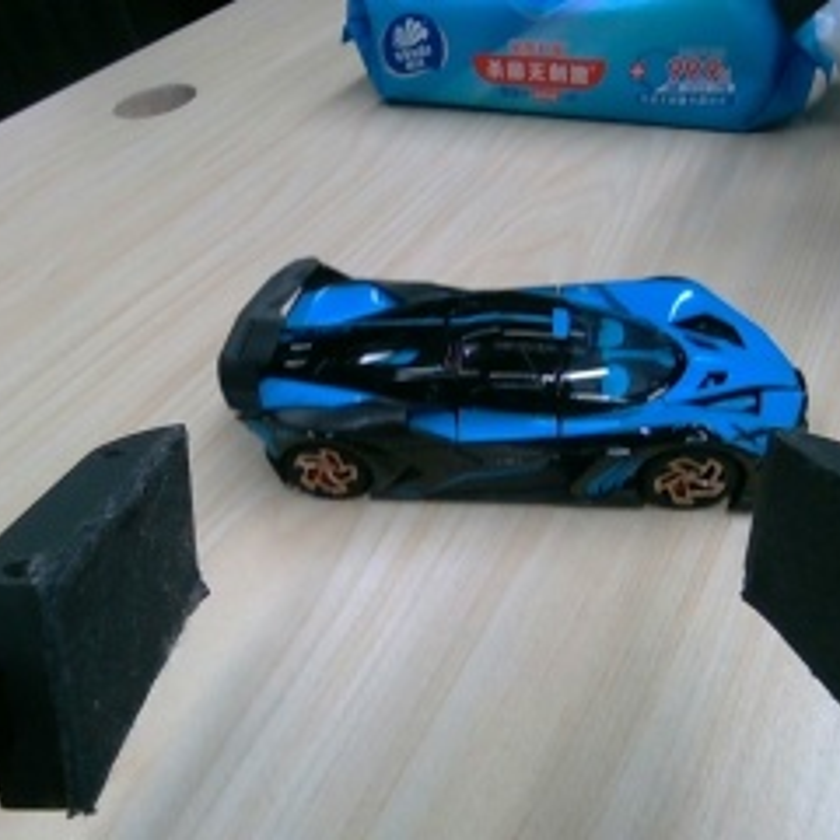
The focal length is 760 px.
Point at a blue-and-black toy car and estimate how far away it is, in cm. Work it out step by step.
Position in the image: (582, 393)
Edges: (218, 373), (805, 401)
Apparent size = √((805 − 218)² + (401 − 373)²) = 588 px
Actual size ≈ 14.9 cm
Depth = focal length × actual size / apparent size = 760 × 14.9 / 588 = 19.3 cm
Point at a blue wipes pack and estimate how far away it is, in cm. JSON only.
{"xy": [666, 61], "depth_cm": 31.5}
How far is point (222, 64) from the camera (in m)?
0.474
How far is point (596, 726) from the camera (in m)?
0.154
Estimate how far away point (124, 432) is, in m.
0.236
